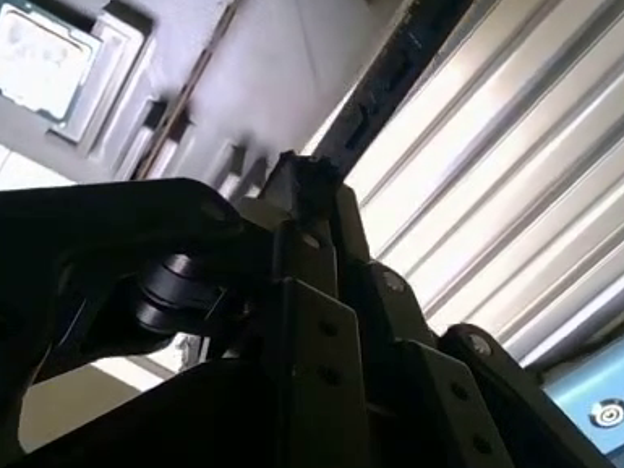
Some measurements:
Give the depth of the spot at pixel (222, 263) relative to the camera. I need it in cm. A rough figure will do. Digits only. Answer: 11
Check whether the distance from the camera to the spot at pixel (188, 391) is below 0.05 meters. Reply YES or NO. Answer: NO
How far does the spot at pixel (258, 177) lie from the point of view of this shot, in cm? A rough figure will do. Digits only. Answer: 26
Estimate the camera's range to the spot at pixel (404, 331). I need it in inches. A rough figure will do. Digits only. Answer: 4
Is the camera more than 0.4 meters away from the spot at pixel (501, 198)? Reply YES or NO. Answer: NO
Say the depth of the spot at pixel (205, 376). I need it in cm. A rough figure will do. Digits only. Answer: 8
